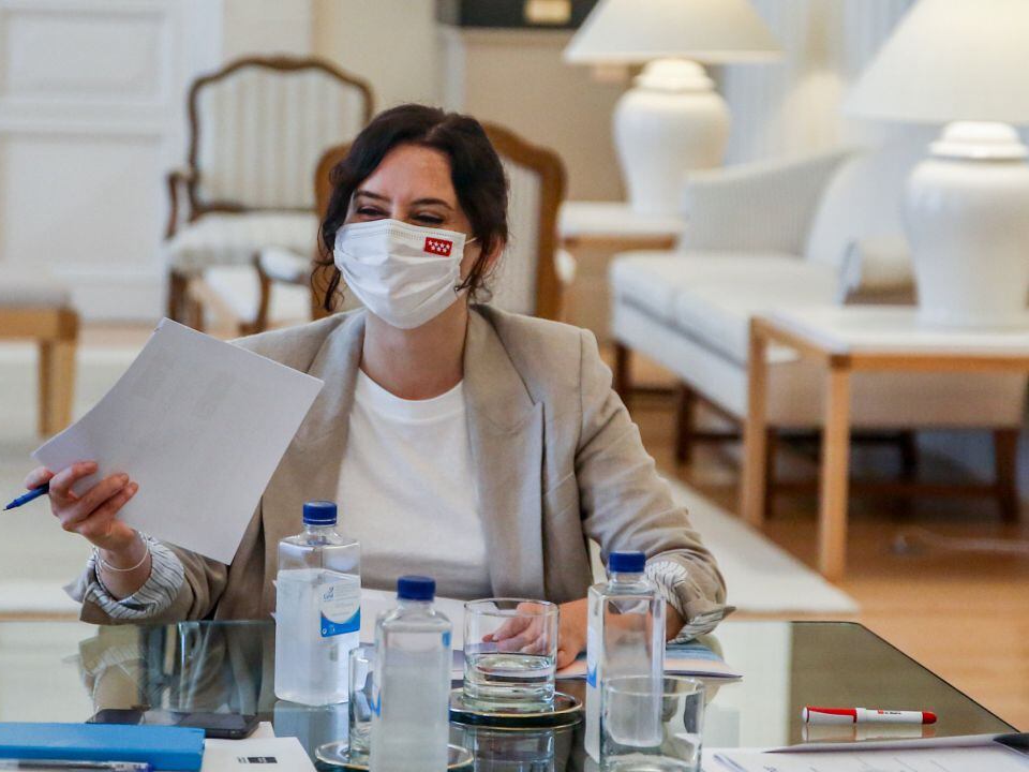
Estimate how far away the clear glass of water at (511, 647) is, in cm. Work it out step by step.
Edges: (511, 598), (511, 706)
True size ≈ 10.5 cm
Size in pixels = 706 - 598 = 108 px
Focal length ≈ 3450 px
Depth = focal length · true size / size in pixels = 3450 · 10.5 / 108 = 335.4 cm
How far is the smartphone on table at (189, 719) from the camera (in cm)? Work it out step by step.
Edges: (93, 716), (257, 728)
True size ≈ 15.6 cm
Size in pixels = √((257 - 93)² + (728 - 716)²) = 164 px
Depth = focal length · true size / size in pixels = 3450 · 15.6 / 164 = 328.2 cm
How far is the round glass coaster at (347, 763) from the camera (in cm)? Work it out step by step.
Edges: (314, 756), (473, 756)
True size ≈ 14.8 cm
Size in pixels = 473 - 314 = 159 px
Depth = focal length · true size / size in pixels = 3450 · 14.8 / 159 = 321.1 cm
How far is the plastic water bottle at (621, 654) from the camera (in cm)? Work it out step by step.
Edges: (631, 550), (629, 744)
True size ≈ 18.0 cm
Size in pixels = √((631 - 629)² + (744 - 550)²) = 194 px
Depth = focal length · true size / size in pixels = 3450 · 18.0 / 194 = 320.1 cm
